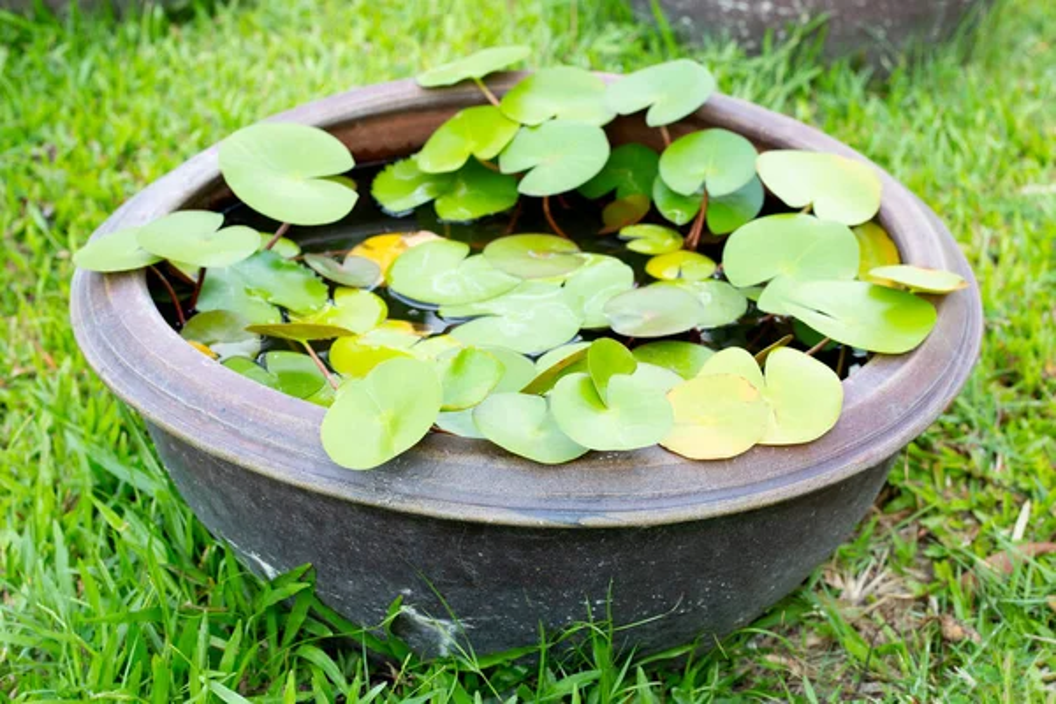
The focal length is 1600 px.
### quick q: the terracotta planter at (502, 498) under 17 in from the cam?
no

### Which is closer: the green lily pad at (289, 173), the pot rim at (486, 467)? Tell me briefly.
the pot rim

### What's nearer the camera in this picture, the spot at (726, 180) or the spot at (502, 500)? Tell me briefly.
The spot at (502, 500), it seems.

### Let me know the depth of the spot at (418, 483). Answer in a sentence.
The spot at (418, 483) sits about 37.9 in away.

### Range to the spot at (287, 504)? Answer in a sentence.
The spot at (287, 504) sits about 40.3 in away.

